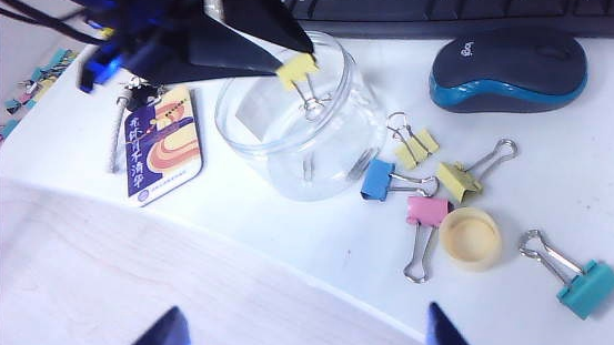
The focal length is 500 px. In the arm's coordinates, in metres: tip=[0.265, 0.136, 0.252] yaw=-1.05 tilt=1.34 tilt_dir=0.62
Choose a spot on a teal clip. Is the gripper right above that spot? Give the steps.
Teal clip: pixel (586, 291)
Going straight down, the gripper lands: below the image
Error right in the image ≈ 0.055 m
Error up in the image ≈ 0.066 m
Image right, in the arm's axes = (cos(yaw), sin(yaw)) = (cos(-1.05), sin(-1.05)) = (0.498, -0.867)
Image up, in the arm's axes = (-sin(yaw), cos(yaw)) = (0.867, 0.498)
Move = error right × image right + error up × image up = 0.055 × (0.498, -0.867) + 0.066 × (0.867, 0.498) = (0.085, -0.015) m
New position = tip + move = (0.265, 0.136) + (0.085, -0.015) = (0.350, 0.121) m
Length of the move = √(0.085² + (-0.015)²) = 0.086 m
Lined up (within 0.02 m)? 0.086 ≥ 0.02, so no
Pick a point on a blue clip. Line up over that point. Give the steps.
Blue clip: pixel (376, 188)
Going straight down, the gripper lands: below the image
Error right in the image ≈ -0.048 m
Error up in the image ≈ 0.151 m
Image right, in the arm's axes = (cos(yaw), sin(yaw)) = (cos(-1.05), sin(-1.05)) = (0.498, -0.867)
Image up, in the arm's axes = (-sin(yaw), cos(yaw)) = (0.867, 0.498)
Move = error right × image right + error up × image up = -0.048 × (0.498, -0.867) + 0.151 × (0.867, 0.498) = (0.107, 0.117) m
New position = tip + move = (0.265, 0.136) + (0.107, 0.117) = (0.372, 0.253) m
Length of the move = √(0.107² + 0.117²) = 0.159 m
Lined up before moving (within 0.02 m)? 0.159 ≥ 0.02, so no
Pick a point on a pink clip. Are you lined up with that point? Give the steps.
Pink clip: pixel (425, 211)
Going straight down, the gripper lands: below the image
Error right in the image ≈ -0.017 m
Error up in the image ≈ 0.126 m
Image right, in the arm's axes = (cos(yaw), sin(yaw)) = (cos(-1.05), sin(-1.05)) = (0.498, -0.867)
Image up, in the arm's axes = (-sin(yaw), cos(yaw)) = (0.867, 0.498)
Move = error right × image right + error up × image up = -0.017 × (0.498, -0.867) + 0.126 × (0.867, 0.498) = (0.101, 0.077) m
New position = tip + move = (0.265, 0.136) + (0.101, 0.077) = (0.366, 0.213) m
Length of the move = √(0.101² + 0.077²) = 0.127 m
Lined up (within 0.02 m)? 0.127 ≥ 0.02, so no
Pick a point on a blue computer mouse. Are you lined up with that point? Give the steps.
Blue computer mouse: pixel (504, 69)
Going straight down, the gripper lands: below the image
Error right in the image ≈ 0.046 m
Error up in the image ≈ 0.194 m
Image right, in the arm's axes = (cos(yaw), sin(yaw)) = (cos(-1.05), sin(-1.05)) = (0.498, -0.867)
Image up, in the arm's axes = (-sin(yaw), cos(yaw)) = (0.867, 0.498)
Move = error right × image right + error up × image up = 0.046 × (0.498, -0.867) + 0.194 × (0.867, 0.498) = (0.191, 0.057) m
New position = tip + move = (0.265, 0.136) + (0.191, 0.057) = (0.456, 0.193) m
Length of the move = √(0.191² + 0.057²) = 0.199 m
Lined up (within 0.02 m)? 0.199 ≥ 0.02, so no
